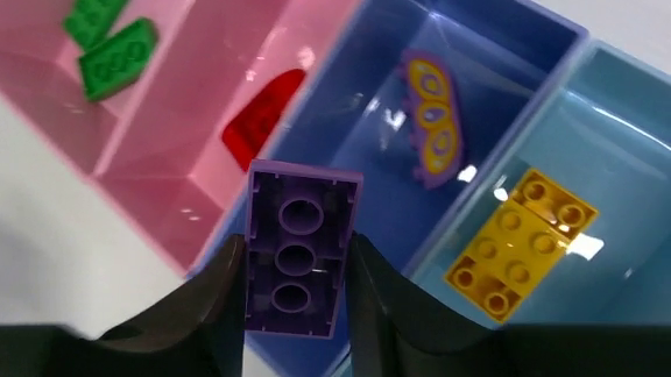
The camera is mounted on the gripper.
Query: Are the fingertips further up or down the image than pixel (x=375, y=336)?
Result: up
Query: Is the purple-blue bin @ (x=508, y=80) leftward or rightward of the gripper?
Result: right
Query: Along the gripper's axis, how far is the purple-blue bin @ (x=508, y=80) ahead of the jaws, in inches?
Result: 3.6
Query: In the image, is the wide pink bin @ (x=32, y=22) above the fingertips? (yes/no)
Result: yes
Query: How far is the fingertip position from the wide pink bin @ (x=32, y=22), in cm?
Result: 27.3
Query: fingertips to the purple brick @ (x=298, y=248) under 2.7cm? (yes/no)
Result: yes
